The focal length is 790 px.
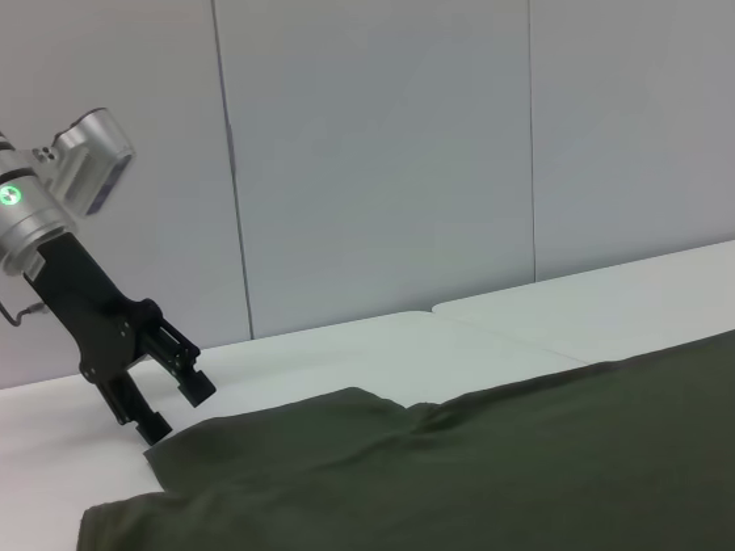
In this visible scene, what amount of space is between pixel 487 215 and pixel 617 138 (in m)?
0.22

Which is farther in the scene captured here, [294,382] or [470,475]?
[294,382]

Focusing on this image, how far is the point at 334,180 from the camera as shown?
86.7 centimetres

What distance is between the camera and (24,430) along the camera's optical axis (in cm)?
63.1

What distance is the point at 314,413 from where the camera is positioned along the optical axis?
60.5 centimetres

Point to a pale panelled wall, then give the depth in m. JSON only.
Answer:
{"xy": [381, 129], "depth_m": 0.882}

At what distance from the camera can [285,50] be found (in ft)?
2.68

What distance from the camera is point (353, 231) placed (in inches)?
34.98

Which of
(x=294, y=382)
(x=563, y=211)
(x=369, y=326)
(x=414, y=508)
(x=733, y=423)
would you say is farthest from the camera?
(x=563, y=211)

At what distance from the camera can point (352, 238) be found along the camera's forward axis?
889 mm

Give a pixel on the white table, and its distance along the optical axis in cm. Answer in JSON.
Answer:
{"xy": [343, 352], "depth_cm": 78.0}

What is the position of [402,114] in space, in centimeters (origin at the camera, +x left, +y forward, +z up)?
(-3.9, 89.1, 18.0)

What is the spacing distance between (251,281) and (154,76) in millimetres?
224

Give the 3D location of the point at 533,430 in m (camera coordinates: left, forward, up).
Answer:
(-0.113, 0.541, -0.106)

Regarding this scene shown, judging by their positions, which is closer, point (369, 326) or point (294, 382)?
point (294, 382)

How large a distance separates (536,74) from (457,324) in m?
0.34

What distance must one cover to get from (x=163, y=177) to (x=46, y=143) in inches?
4.24

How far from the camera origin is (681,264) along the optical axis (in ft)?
3.46

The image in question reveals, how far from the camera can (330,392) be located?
646mm
